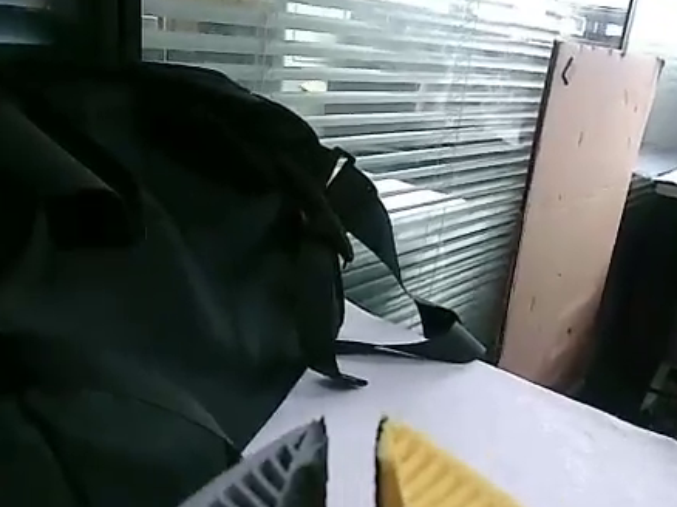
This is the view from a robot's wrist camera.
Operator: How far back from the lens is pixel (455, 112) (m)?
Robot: 0.850 m.
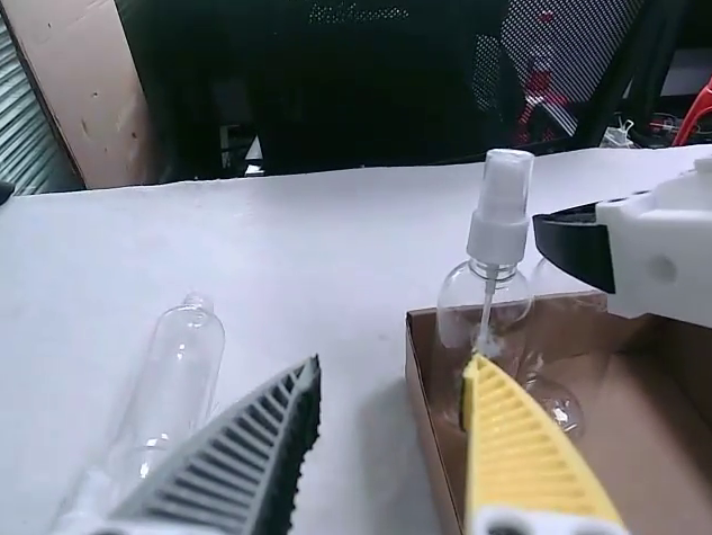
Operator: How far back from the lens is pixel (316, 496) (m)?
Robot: 0.245 m.
